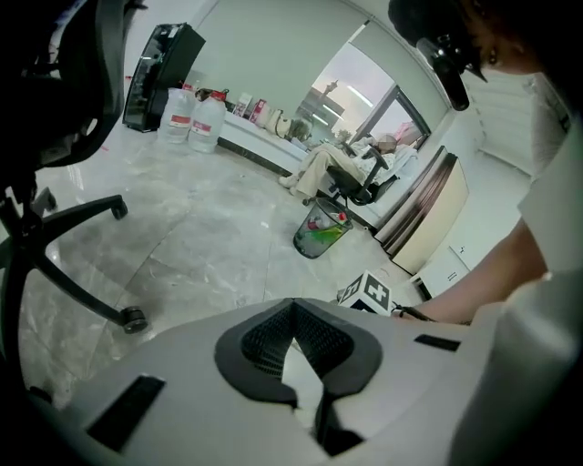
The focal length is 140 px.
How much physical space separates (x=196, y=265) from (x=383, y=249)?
2.401 meters

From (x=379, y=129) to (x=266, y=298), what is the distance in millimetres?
2433

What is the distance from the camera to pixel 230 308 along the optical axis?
36.7 cm

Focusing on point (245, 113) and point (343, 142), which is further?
point (343, 142)

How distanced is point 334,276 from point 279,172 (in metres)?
1.372

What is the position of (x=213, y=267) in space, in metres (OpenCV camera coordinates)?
(-0.267, 0.116, 0.429)

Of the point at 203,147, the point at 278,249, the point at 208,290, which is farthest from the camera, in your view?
the point at 203,147

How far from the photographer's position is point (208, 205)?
0.620 metres

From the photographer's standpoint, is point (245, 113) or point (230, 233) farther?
point (245, 113)

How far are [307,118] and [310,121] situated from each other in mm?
51

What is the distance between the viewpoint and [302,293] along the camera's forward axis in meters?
0.552

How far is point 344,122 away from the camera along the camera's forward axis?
1.489m

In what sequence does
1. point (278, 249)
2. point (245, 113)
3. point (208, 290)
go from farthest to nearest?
point (245, 113)
point (278, 249)
point (208, 290)

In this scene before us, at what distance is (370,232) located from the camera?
2.219 meters

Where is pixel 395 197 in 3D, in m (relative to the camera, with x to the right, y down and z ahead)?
(1.718, -0.589, 1.911)

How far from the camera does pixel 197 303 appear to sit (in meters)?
0.321

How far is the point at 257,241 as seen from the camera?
63.2 centimetres

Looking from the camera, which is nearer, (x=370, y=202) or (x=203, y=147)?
(x=203, y=147)

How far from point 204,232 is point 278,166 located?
134.4cm

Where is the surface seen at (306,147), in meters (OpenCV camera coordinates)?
(0.202, -1.152, 1.664)

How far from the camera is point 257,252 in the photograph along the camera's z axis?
23.06 inches

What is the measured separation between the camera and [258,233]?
2.229 ft

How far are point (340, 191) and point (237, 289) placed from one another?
136.8cm
